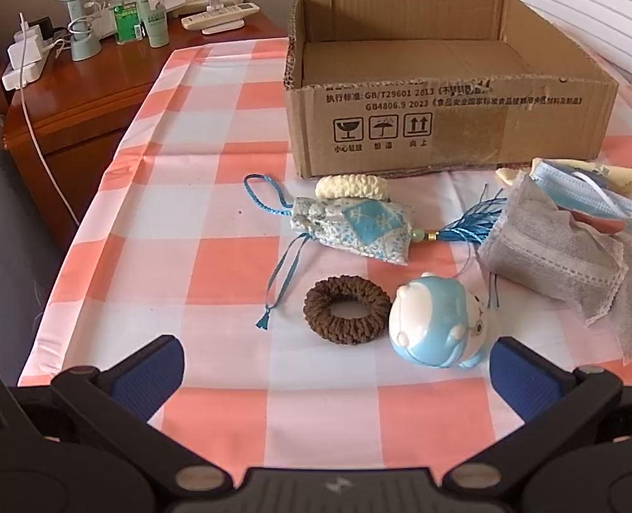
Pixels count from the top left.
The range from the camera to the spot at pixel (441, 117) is 307 millimetres.
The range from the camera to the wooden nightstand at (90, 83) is 630 millimetres.
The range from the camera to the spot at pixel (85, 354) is 253 millimetres.
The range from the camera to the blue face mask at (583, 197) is 268 millimetres.
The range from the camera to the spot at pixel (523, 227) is 251 millimetres.
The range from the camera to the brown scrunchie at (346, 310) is 264 millimetres.
